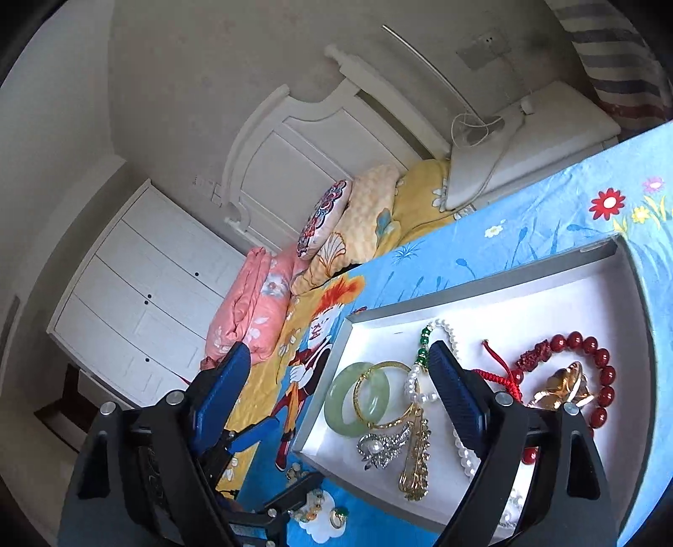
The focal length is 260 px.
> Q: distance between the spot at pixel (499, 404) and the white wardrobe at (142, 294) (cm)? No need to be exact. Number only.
235
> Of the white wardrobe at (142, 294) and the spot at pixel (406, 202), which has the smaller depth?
spot at pixel (406, 202)
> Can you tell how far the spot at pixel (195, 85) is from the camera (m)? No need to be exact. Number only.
0.90
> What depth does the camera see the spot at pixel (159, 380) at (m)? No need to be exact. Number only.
1.63
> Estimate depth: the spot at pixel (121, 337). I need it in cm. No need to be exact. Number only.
153
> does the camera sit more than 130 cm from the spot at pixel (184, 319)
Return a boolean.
True
